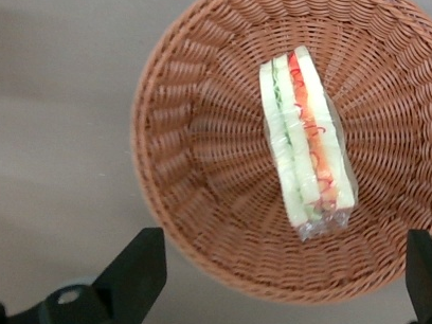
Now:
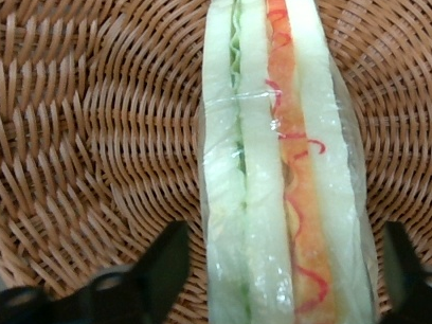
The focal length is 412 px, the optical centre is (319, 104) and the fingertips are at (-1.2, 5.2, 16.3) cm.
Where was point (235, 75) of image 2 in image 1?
[279, 103]
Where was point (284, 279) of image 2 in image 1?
[314, 182]
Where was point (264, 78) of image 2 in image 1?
[293, 103]
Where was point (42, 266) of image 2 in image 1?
[180, 219]
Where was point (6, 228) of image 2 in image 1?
[161, 197]
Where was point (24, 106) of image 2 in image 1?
[164, 133]
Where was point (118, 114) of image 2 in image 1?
[209, 134]
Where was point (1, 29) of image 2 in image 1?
[157, 93]
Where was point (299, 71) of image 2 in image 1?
[309, 98]
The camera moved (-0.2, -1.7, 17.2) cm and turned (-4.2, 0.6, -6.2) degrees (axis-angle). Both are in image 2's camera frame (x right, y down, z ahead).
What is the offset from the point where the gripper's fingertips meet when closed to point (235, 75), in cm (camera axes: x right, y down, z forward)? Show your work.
Match in image 1: (279, 103)
Lens distortion: small
Without the rotation = (279, 103) rotated by (4.2, -0.6, 6.2) degrees = (276, 68)
Shift in x = 276 - 235 = 41 px
Pixels from centre = 276 - 319 = -43 px
Depth = (focal length × move right - pixels from centre × move ahead) / shift = (412 × (-0.2) - (-43) × 17.2) / 41 = (-82.4 - (-739.6)) / 41 = 657.2 / 41 = 16.0 cm
Right of the camera = (x - centre x) × depth / focal length = (235 - 319) × 16.0 / 412 = -3.3 cm
Down from the camera = (y - centre y) × depth / focal length = (75 - 104) × 16.0 / 412 = -1.1 cm
From the fingertips = (right, down, depth) - fingertips = (-3.3, -1.1, 16.0) - (-1.2, 5.2, 16.3) = (-2.1, -6.3, -0.3) cm
Is that point where the fingertips would close? no
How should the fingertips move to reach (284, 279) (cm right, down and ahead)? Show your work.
Match in image 1: (314, 182)
Lens distortion: small
Without the rotation = (314, 182) rotated by (4.2, -0.6, 6.2) degrees = (303, 150)
Shift in y = 150 - 279 = -129 px
Pixels from centre = 150 - 104 = 46 px
Depth = (focal length × move down - pixels from centre × move ahead) / shift = (412 × (-1.7) - 46 × 17.2) / (-129) = (-700.4 - 791.2) / (-129) = -1491.6 / (-129) = 11.6 cm
Right of the camera = (x - centre x) × depth / focal length = (284 - 319) × 11.6 / 412 = -1.0 cm
Down from the camera = (y - centre y) × depth / focal length = (279 - 104) × 11.6 / 412 = 4.9 cm
From the fingertips = (right, down, depth) - fingertips = (-1.0, 4.9, 11.6) - (-1.2, 5.2, 16.3) = (0.2, -0.3, -4.7) cm
Is that point where the fingertips would close? maybe
